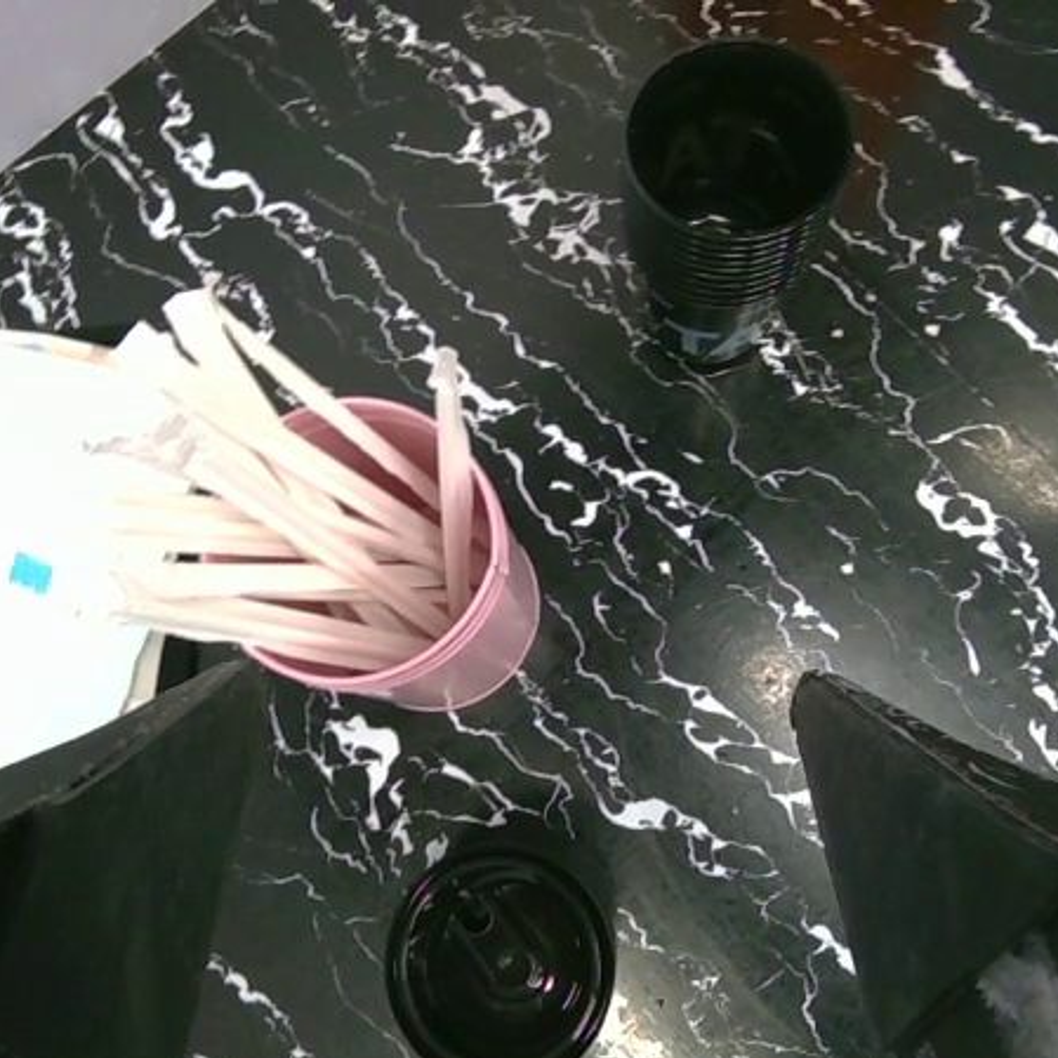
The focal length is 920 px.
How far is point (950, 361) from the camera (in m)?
0.476
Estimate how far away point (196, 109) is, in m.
0.545
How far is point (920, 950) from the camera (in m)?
0.103
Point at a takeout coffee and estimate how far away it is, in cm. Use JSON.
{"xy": [498, 967], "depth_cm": 36.5}
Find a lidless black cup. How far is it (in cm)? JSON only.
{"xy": [731, 166], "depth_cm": 41.3}
